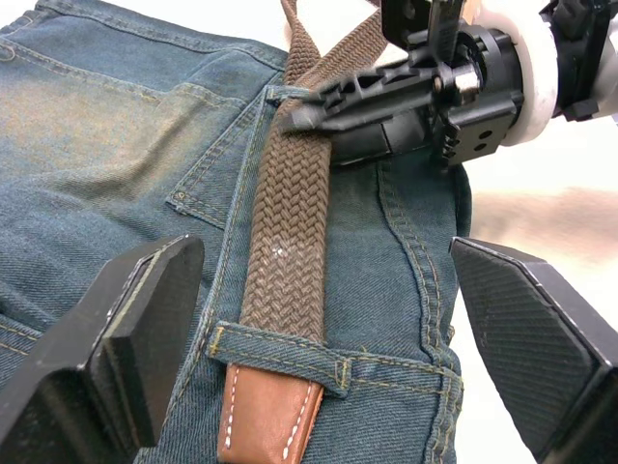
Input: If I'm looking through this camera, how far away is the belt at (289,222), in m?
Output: 0.174
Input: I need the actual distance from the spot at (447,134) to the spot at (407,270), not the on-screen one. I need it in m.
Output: 0.064
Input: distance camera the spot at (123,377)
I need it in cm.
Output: 6.1
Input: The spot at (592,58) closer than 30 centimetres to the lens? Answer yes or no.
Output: Yes
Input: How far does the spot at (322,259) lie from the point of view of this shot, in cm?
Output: 16.7
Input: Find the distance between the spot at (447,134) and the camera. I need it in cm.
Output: 16.8
